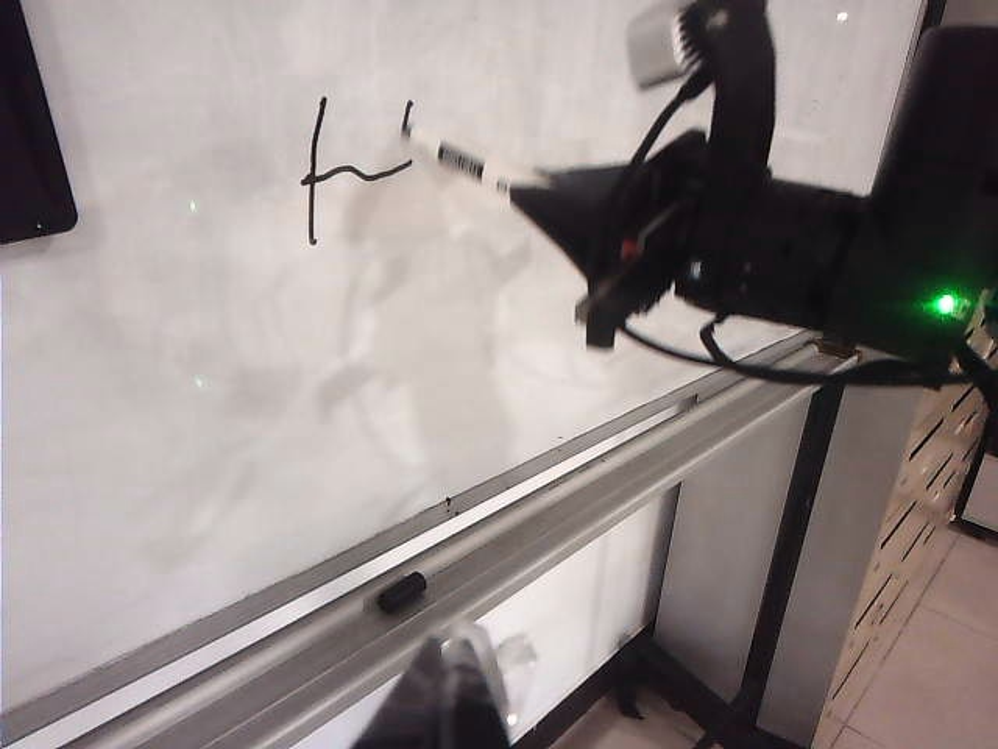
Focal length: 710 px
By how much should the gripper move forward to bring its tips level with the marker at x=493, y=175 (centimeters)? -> Looks like 30.2 centimeters.
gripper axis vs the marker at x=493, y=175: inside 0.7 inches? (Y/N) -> Y
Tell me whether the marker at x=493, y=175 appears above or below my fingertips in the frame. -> In the frame, the marker at x=493, y=175 is above the fingertips.
